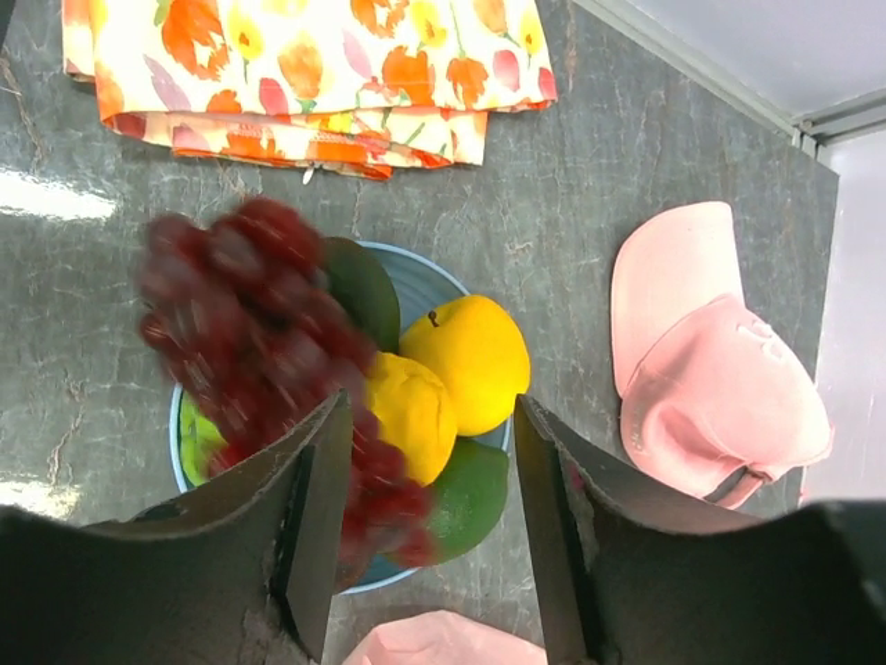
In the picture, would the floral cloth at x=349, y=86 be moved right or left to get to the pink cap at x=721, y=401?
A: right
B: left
A

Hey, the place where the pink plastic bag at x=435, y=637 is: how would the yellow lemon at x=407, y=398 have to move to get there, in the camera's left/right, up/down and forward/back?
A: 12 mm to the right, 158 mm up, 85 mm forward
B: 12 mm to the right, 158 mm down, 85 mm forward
B

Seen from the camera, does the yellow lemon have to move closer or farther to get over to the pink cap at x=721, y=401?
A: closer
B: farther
B

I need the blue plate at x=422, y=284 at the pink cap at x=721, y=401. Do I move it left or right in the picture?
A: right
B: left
A

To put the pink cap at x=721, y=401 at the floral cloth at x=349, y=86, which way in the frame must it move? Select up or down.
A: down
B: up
B

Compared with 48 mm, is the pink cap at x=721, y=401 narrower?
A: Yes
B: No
B

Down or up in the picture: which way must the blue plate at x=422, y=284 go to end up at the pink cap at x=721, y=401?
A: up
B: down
B

